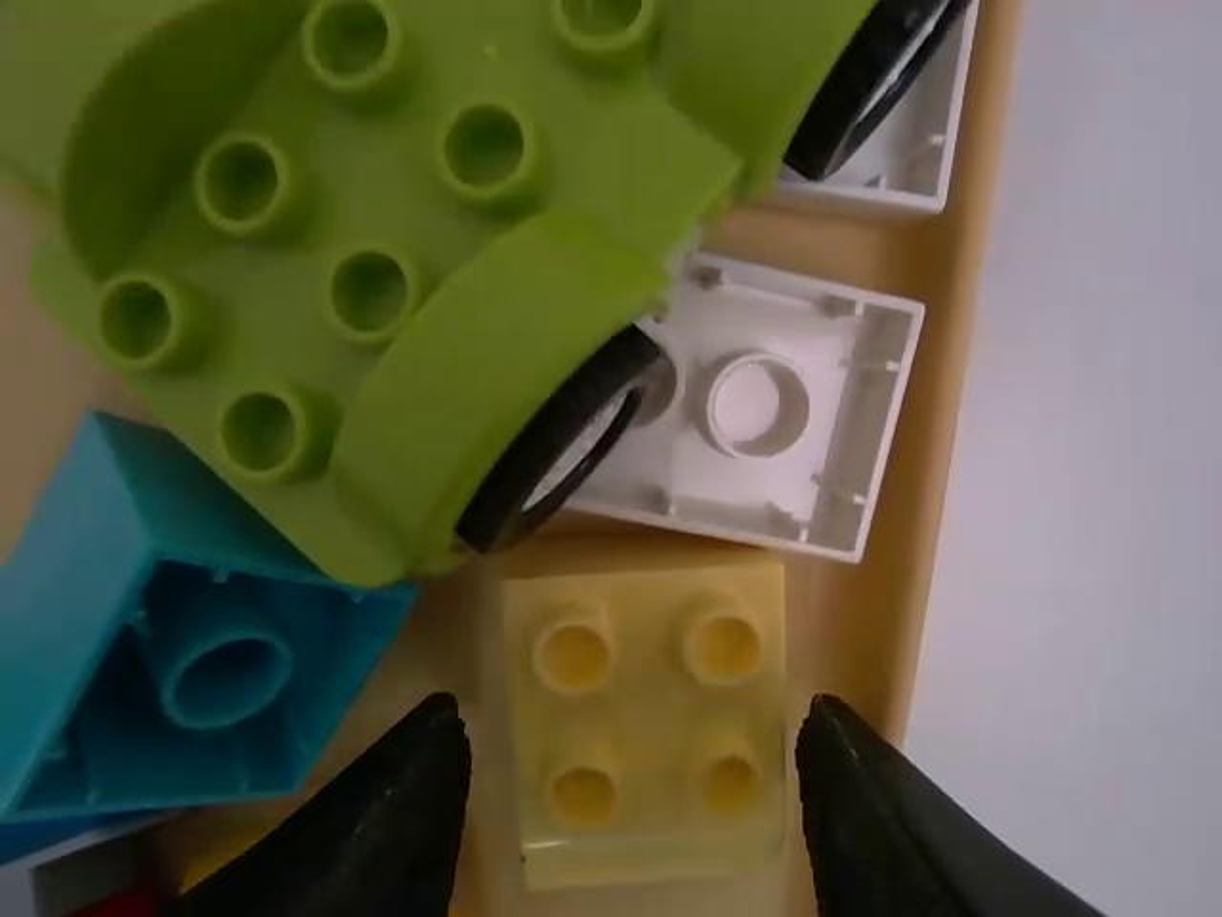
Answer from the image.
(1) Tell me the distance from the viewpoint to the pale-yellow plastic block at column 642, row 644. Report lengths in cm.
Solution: around 8.3 cm
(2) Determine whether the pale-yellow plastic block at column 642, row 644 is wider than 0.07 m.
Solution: no
